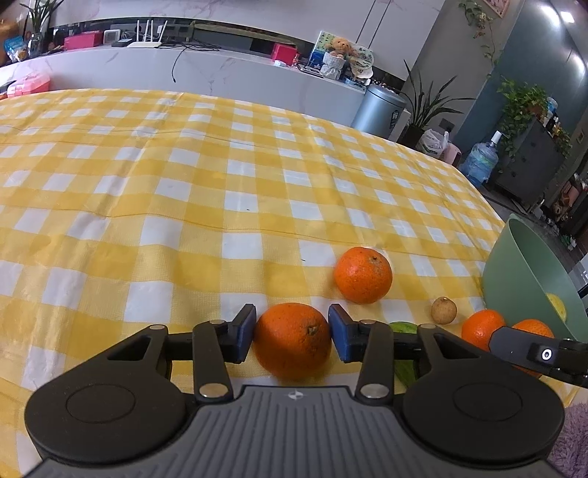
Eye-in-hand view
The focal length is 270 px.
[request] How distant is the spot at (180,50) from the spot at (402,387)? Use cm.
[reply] Approx. 165.9 cm
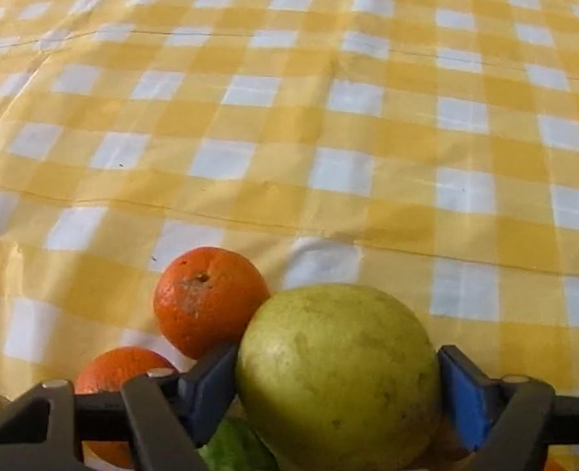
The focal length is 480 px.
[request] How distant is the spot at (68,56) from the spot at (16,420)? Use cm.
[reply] Approx. 31.7 cm
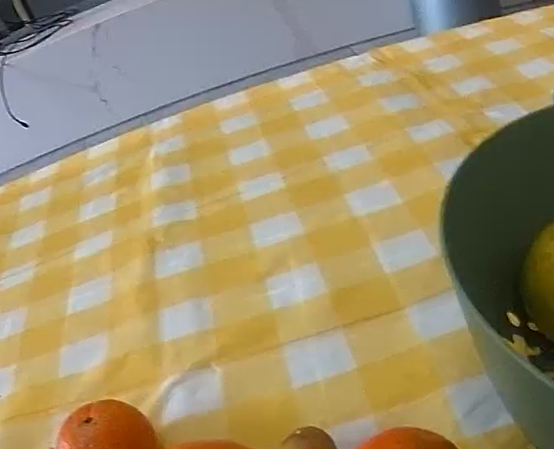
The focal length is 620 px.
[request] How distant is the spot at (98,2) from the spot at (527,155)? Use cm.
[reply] Approx. 179.2 cm
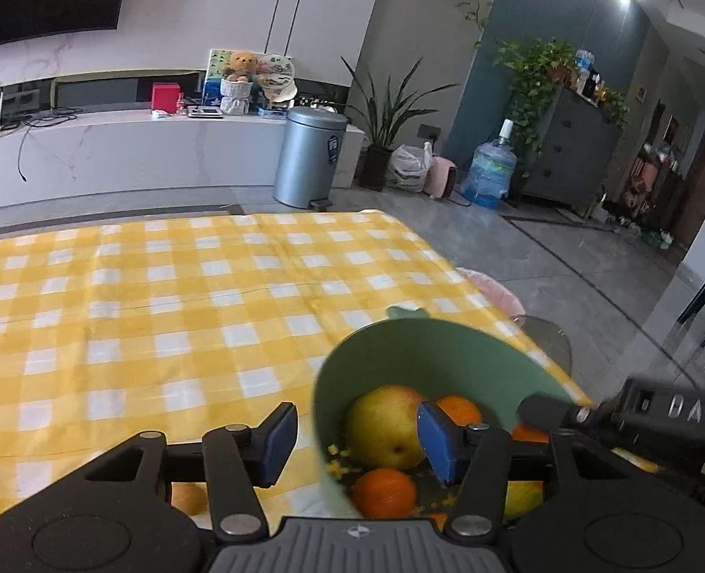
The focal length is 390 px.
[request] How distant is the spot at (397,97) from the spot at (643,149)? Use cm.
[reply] Approx. 352.4 cm
